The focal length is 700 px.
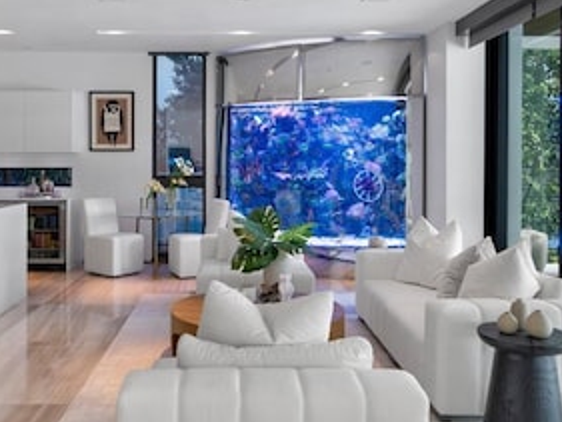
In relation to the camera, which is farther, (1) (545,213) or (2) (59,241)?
(2) (59,241)

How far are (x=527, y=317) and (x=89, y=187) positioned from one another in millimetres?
6428

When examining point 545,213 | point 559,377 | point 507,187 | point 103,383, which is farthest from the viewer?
point 507,187

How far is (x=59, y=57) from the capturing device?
8.34 metres

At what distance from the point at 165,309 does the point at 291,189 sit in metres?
2.70

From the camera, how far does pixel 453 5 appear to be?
5.90 m

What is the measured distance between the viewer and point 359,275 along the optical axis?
5520 mm

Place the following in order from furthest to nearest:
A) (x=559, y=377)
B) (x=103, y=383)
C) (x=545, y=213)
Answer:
(x=545, y=213) → (x=103, y=383) → (x=559, y=377)

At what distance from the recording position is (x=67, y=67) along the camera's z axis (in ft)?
27.4

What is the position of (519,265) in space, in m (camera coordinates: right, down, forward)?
(1.22, 0.27, 3.71)

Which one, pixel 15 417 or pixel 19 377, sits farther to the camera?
pixel 19 377

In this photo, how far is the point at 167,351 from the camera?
471 cm

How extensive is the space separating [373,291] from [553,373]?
2028 mm

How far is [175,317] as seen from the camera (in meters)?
3.89

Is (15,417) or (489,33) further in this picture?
(489,33)

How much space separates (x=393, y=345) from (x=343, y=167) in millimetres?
3850

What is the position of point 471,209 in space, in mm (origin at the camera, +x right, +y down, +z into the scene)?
(1805, -32, 6839)

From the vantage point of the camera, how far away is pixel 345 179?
800 centimetres

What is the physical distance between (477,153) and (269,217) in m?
3.39

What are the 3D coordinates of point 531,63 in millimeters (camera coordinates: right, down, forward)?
(2086, -1248, 5938)

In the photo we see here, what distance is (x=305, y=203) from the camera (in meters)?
8.19

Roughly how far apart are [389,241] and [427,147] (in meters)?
1.13

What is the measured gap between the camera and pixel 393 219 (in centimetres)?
774
